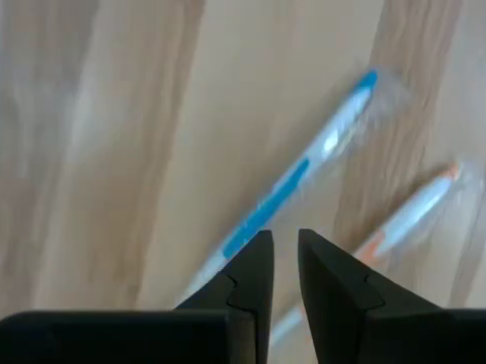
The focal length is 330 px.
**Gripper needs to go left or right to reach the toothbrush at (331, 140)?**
right

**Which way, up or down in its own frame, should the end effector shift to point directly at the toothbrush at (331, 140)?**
up

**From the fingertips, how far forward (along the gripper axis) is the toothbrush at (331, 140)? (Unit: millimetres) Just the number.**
64

